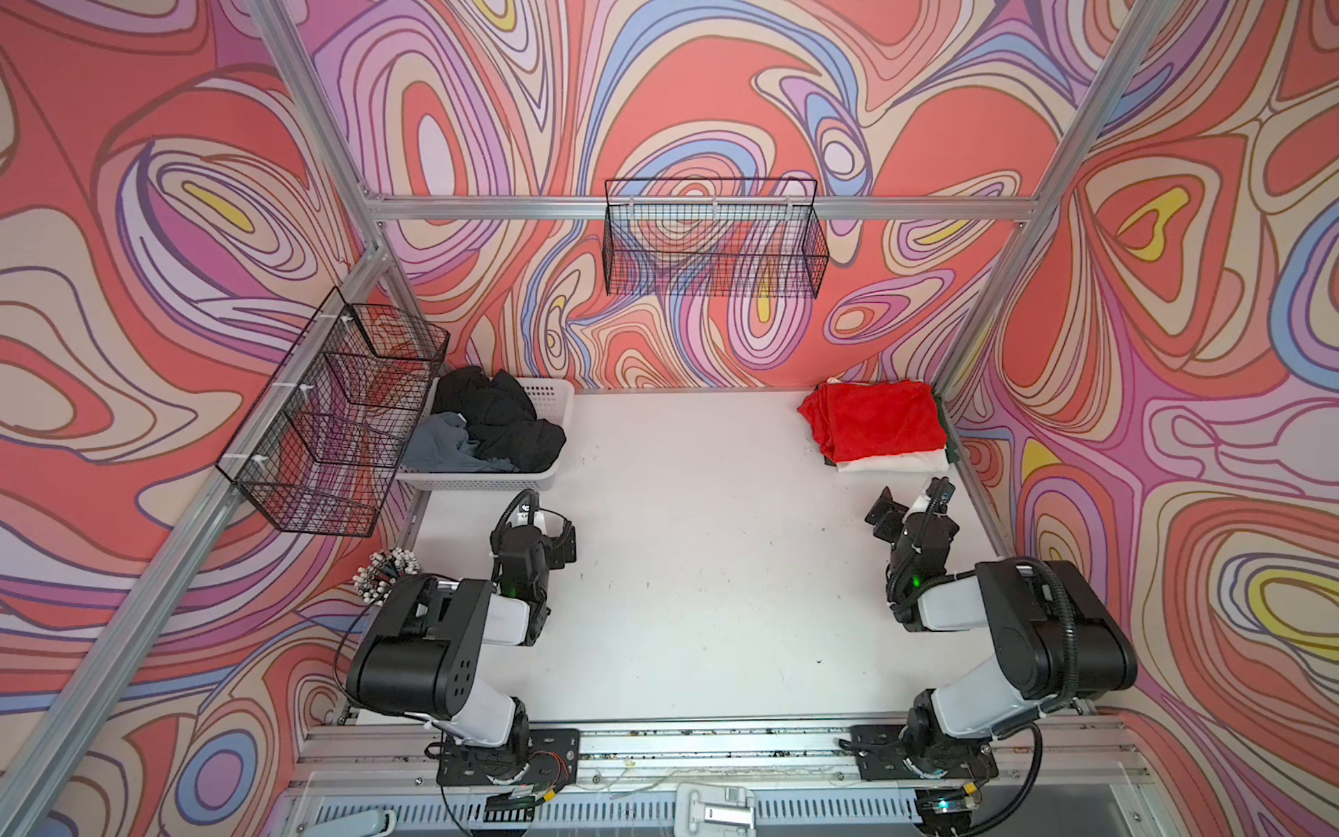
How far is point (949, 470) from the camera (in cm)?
108.2
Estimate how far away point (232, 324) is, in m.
0.658
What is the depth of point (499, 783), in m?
0.712
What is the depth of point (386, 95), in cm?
81.0
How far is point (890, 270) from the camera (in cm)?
105.9
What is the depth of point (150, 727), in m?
0.535
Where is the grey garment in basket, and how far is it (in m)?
(441, 443), 1.014 m
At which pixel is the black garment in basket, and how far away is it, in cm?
(499, 415), 106.8 cm
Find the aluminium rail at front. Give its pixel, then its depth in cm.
(335, 761), 75.5 cm
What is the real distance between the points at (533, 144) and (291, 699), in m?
0.946
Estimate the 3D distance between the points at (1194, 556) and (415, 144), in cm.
130.2
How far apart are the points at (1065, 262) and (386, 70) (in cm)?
114.5
